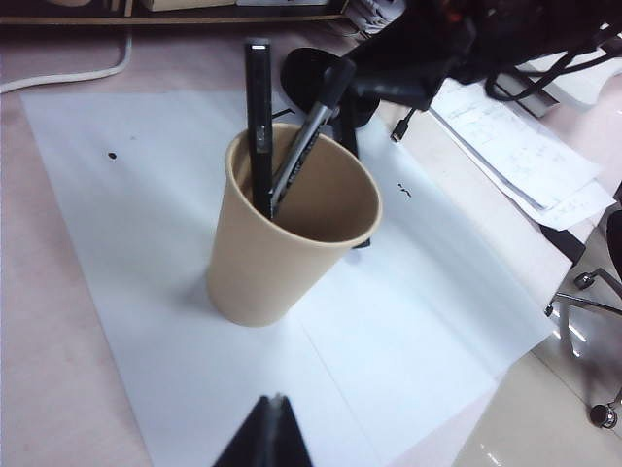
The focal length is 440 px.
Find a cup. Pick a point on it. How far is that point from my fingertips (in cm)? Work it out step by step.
Where the fingertips would meet: at (276, 411), depth ≈ 9.5 cm
Cup: at (264, 265), depth ≈ 19.6 cm
Forward = object depth - fingertip depth = 19.6 - 9.5 = 10.1 cm
Right of the fingertips ≈ -1.5 cm
Down from the fingertips ≈ -2.4 cm
Total distance = √(forward² + right² + down²) = √(10.1² + (-1.5)² + (-2.4)²) = 10.5 cm
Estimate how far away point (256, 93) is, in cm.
18.3
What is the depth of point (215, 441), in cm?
20.4
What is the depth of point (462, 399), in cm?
27.7
